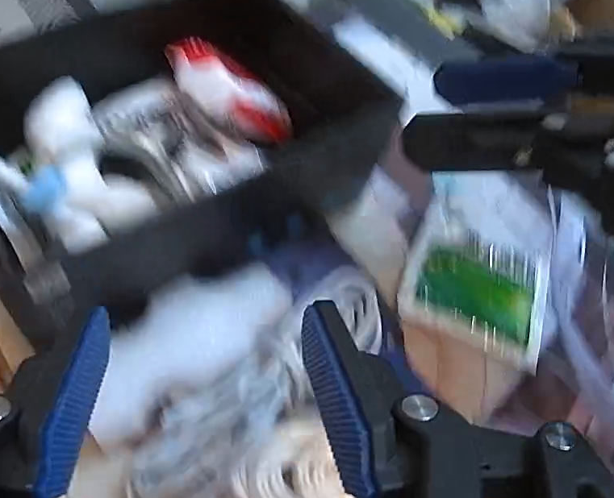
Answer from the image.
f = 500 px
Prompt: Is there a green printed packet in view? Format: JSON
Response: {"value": true}

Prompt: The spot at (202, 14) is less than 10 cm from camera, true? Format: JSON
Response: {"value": false}

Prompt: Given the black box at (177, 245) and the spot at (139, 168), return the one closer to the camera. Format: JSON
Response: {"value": "black box at (177, 245)"}

